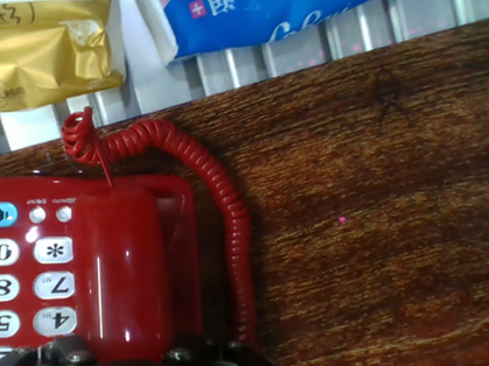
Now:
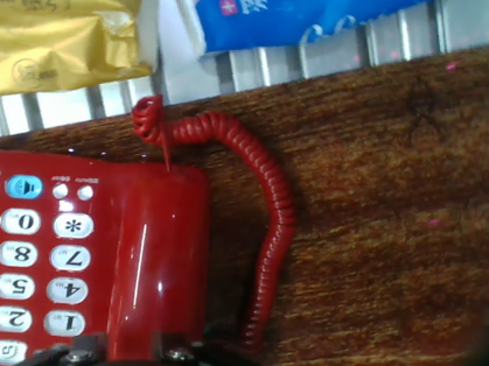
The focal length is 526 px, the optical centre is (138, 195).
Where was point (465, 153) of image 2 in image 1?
[433, 136]
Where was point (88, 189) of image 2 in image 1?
[66, 210]
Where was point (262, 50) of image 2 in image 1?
[228, 52]
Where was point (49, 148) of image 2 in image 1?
[19, 171]
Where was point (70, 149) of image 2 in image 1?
[41, 170]
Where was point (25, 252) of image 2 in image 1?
[5, 285]
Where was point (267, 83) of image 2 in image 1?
[237, 84]
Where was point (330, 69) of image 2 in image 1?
[297, 66]
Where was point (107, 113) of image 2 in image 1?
hidden
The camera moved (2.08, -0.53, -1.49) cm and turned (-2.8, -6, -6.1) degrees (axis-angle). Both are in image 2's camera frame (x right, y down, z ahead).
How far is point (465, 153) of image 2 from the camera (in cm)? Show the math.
Match in image 1: (433, 136)
Lens distortion: small
Without the rotation = (433, 136) rotated by (2.8, 6, 6.1) degrees = (519, 142)
Shift in x = 519 − 465 = 54 px
Pixels from centre = 519 − 138 = 381 px
Depth = (focal length × move right − pixels from centre × move ahead) / shift = (526 × 2.08 − 381 × (-1.49)) / 54 = (1094.08 − (-567.69)) / 54 = 1661.77 / 54 = 30.8 cm
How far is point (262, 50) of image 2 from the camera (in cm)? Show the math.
Match in image 1: (228, 52)
Lens distortion: small
Without the rotation = (228, 52) rotated by (2.8, 6, 6.1) degrees = (304, 34)
Shift in x = 304 − 262 = 42 px
Pixels from centre = 304 − 138 = 166 px
Depth = (focal length × move right − pixels from centre × move ahead) / shift = (526 × 2.08 − 166 × (-1.49)) / 42 = (1094.08 − (-247.34)) / 42 = 1341.42 / 42 = 31.9 cm
